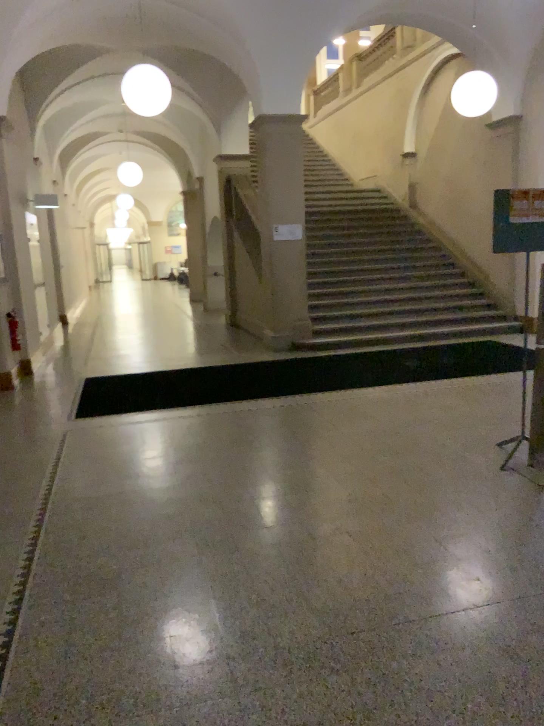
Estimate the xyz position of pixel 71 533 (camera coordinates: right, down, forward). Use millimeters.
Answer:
(-1107, 985, 3346)

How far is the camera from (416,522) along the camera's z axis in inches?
130

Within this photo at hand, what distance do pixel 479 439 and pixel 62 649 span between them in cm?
323

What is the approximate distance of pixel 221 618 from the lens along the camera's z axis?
2514 millimetres

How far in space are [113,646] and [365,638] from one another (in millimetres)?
986

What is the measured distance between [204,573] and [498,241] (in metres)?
2.70

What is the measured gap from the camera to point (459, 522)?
10.7 ft

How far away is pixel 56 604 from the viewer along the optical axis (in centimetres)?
268

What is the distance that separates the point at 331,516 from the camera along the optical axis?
11.2 feet

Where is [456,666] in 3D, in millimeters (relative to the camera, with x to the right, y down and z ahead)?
(671, 1126, 2188)

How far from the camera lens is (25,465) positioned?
4430 mm

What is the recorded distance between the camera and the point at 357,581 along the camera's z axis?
2.75 meters

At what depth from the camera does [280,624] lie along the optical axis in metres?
2.46

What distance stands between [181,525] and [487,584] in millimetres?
1627

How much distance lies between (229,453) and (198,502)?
844mm

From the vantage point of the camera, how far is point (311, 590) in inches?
106

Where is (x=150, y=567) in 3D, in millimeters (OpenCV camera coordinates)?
(-588, 1034, 2949)
